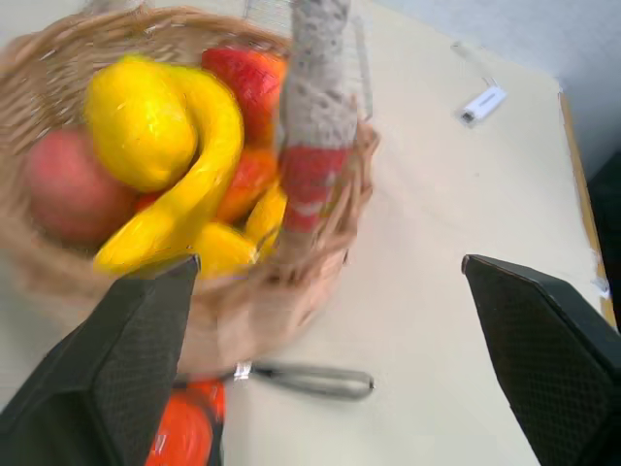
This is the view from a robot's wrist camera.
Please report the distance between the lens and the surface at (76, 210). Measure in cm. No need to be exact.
20cm
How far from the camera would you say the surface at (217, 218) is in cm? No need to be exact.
22cm
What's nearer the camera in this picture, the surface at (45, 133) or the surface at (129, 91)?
The surface at (129, 91)
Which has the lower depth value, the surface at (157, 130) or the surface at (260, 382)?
The surface at (157, 130)
